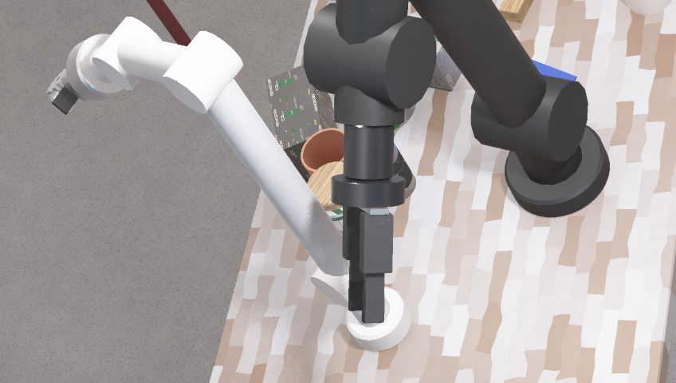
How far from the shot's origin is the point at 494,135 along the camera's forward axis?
2.16m

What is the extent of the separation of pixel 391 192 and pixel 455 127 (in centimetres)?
48.0

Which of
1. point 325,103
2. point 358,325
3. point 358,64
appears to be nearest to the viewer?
point 358,64

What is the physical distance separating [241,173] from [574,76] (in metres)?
1.33

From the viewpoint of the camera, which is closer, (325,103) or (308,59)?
(308,59)

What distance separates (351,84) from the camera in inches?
74.86

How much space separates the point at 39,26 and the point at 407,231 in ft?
6.38

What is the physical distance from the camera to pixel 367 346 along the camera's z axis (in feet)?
7.30

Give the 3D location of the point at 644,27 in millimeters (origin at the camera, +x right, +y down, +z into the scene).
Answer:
(392, -210, 2359)

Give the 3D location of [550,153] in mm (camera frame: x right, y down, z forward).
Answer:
(245, -44, 2129)

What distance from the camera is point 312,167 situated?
2.36m

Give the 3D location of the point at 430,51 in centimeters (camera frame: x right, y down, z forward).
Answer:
(9.7, -14.6, 192.8)

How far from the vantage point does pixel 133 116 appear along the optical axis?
3.79 m

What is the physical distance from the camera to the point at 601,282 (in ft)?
7.11

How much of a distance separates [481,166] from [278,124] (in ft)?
0.89

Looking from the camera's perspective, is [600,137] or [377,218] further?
[600,137]

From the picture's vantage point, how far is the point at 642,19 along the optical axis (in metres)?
2.37

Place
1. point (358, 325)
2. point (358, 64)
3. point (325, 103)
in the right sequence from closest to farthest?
point (358, 64) → point (358, 325) → point (325, 103)

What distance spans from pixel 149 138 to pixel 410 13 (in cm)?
131.1

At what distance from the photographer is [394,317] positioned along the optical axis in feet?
7.24

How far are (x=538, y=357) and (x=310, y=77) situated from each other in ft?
1.50

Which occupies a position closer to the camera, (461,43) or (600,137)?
(461,43)

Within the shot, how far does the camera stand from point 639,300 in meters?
2.13
